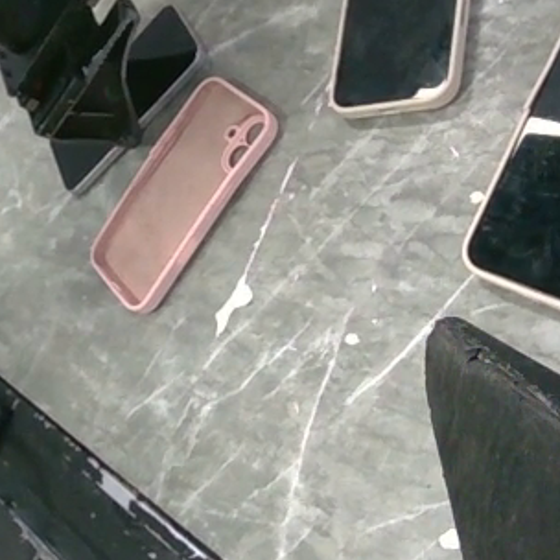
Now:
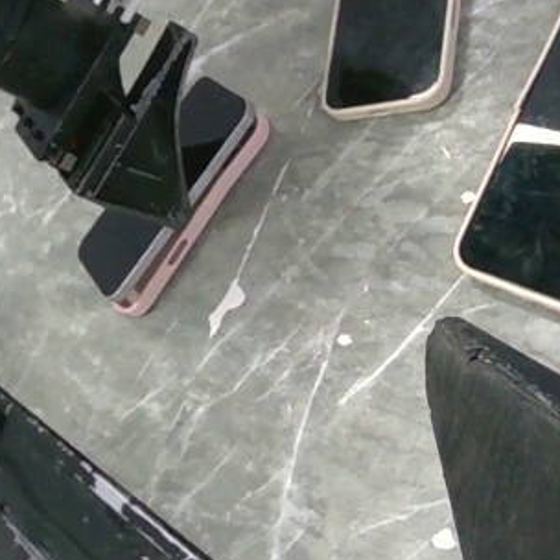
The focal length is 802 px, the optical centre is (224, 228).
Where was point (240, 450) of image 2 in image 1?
[247, 448]
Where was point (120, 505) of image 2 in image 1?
[127, 502]
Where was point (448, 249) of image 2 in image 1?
[456, 250]
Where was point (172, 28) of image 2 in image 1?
moved
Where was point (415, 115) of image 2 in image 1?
[424, 113]
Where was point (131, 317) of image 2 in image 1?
[139, 314]
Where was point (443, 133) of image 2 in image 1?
[451, 132]
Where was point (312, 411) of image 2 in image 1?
[319, 410]
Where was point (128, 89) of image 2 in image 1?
moved
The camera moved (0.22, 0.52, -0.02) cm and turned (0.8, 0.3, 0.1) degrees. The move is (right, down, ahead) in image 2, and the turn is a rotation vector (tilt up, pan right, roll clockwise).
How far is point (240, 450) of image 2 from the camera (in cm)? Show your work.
Match in image 1: (247, 448)
Lens distortion: small
Without the rotation = (247, 448) rotated by (-0.8, -0.3, -0.1) degrees = (243, 460)
Parallax in y = 460 - 450 = 10 px
Pixels from centre = 460 - 228 = 232 px
Depth = (focal length * move down - pixels from centre * move ahead) / parallax = (802 * 0.52 - 232 * (-0.02)) / 10 = (417.04 - (-4.64)) / 10 = 421.68 / 10 = 42.2 cm
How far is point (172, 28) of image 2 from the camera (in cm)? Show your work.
Match in image 1: it moved, so can't triangulate
Depth: about 39.8 cm
